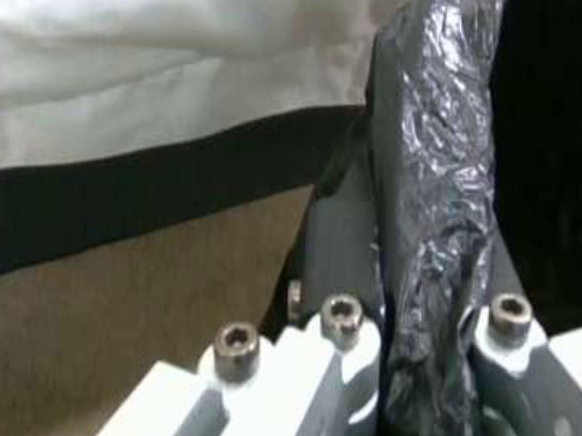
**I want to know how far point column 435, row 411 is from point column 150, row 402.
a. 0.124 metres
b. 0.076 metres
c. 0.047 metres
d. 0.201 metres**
c

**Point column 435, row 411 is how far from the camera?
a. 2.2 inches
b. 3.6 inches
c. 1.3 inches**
b

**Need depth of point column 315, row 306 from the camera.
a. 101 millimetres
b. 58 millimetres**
a

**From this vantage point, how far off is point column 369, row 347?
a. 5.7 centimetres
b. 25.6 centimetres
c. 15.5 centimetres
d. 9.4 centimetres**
d

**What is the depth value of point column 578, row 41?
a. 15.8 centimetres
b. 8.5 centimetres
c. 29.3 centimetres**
a

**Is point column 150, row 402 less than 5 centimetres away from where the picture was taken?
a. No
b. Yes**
a

